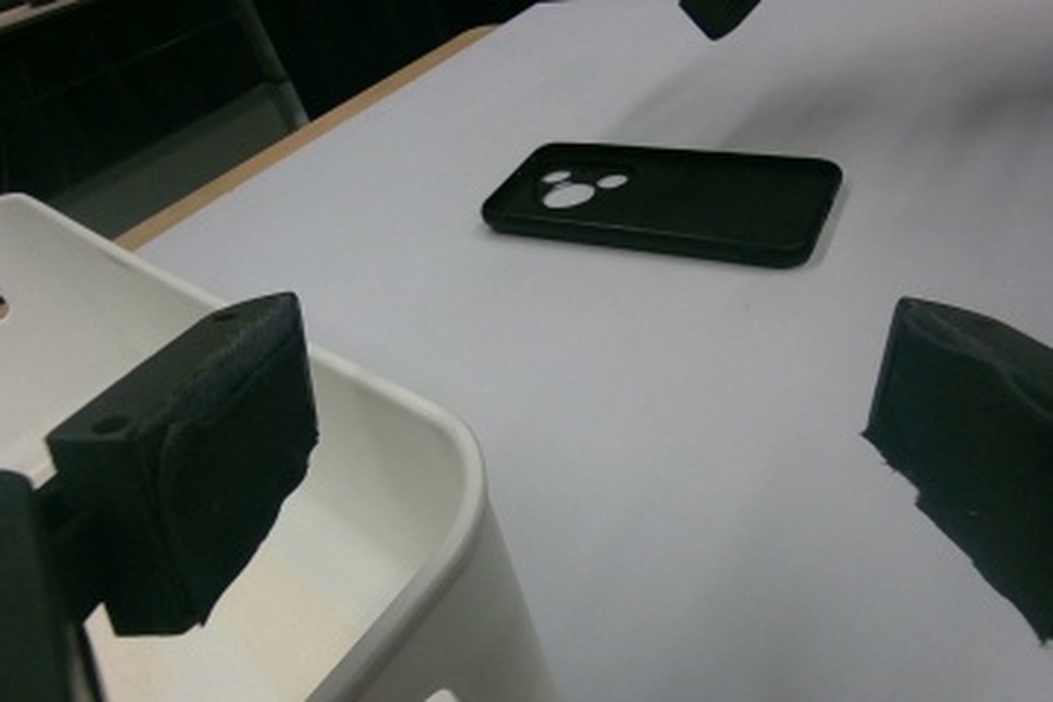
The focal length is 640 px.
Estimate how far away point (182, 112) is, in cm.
172.4
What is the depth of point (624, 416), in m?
0.225
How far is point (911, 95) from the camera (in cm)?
35.5
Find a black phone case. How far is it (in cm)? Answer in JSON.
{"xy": [668, 203], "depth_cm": 31.9}
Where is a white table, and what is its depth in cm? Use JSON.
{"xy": [744, 484], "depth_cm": 19.6}
